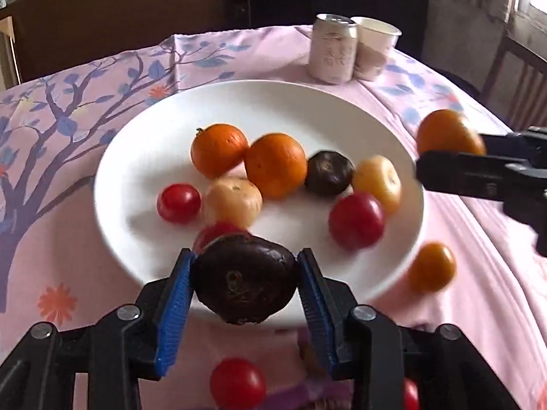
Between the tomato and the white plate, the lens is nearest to the tomato.
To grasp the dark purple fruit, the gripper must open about 0.040 meters.
